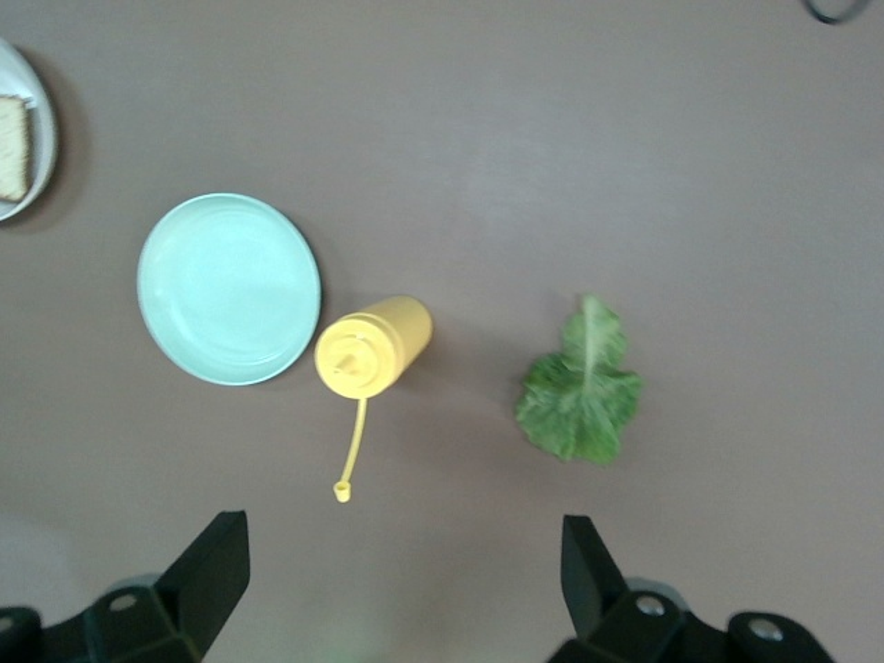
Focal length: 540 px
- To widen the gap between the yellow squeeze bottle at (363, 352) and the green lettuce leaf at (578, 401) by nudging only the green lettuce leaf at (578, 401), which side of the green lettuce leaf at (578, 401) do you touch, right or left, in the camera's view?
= left
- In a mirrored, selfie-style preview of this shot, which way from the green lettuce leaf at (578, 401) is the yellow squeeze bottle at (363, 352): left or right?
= right
